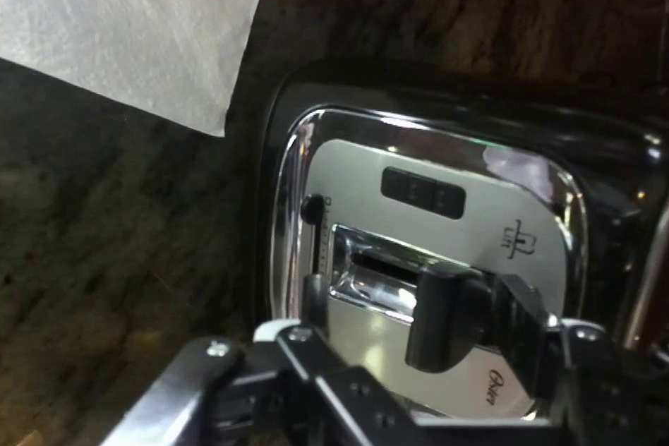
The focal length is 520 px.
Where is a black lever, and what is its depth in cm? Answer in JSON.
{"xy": [453, 310], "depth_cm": 17.2}
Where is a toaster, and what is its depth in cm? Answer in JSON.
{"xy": [572, 187], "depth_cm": 16.1}
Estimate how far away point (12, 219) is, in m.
0.198
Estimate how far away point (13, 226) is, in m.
0.199
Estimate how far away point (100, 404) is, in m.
0.245
